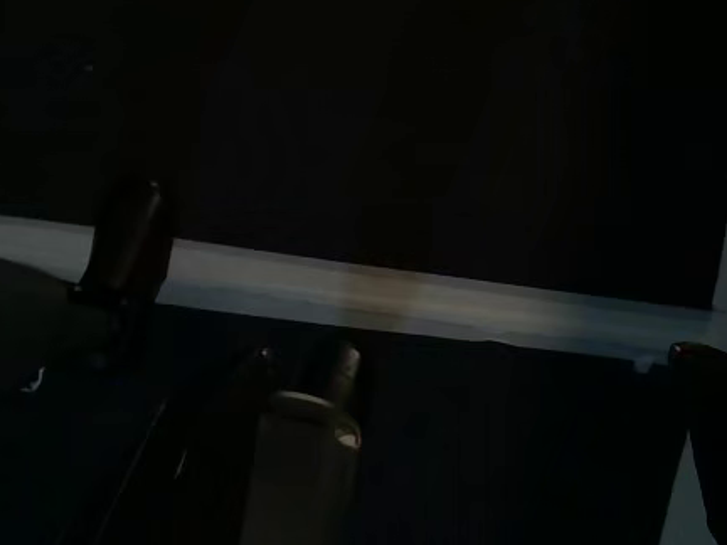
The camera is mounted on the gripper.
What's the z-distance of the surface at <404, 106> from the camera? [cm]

61.1 cm

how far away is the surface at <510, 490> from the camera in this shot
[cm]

61.6 cm

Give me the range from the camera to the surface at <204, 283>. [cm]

61.8 cm

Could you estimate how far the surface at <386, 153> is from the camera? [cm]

61.2 cm

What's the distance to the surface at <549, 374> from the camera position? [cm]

61.0 cm

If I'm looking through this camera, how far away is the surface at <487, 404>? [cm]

61.3 cm

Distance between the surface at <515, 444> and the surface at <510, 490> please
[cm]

4.2 cm

